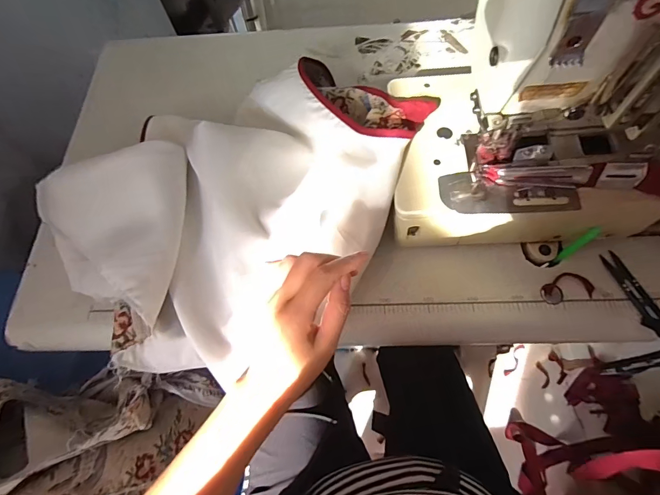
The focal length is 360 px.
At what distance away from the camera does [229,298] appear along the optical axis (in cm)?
41.2

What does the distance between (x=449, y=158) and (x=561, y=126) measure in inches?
4.83

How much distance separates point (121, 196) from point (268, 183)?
6.42 inches

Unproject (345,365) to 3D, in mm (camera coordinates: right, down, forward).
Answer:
(49, 355, 1084)

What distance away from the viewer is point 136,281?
397 millimetres

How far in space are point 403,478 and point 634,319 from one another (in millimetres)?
311

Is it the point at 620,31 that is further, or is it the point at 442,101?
the point at 442,101

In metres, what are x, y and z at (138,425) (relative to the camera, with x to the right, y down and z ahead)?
(-0.245, 0.228, 0.468)

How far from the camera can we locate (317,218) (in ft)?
1.366

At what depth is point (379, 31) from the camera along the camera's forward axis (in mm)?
601

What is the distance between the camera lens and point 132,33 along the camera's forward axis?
113.2 cm

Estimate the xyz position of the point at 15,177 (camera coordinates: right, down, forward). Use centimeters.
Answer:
(-96.7, -21.6, 114.1)

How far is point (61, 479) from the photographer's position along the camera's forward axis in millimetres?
441

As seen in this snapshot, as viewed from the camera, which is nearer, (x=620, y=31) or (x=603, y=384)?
(x=620, y=31)

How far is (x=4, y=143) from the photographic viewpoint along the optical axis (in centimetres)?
109.4

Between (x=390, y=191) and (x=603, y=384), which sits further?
(x=603, y=384)

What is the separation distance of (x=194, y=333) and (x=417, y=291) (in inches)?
10.33

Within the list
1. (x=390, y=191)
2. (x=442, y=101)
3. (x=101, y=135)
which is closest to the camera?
(x=390, y=191)

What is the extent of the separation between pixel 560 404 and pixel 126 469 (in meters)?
1.050

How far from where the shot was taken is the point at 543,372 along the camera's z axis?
1023 millimetres

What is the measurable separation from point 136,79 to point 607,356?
1.324 m

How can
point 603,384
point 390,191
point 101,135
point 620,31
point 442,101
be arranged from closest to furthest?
point 620,31 → point 390,191 → point 442,101 → point 101,135 → point 603,384

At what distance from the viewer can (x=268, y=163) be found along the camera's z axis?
44.2 centimetres
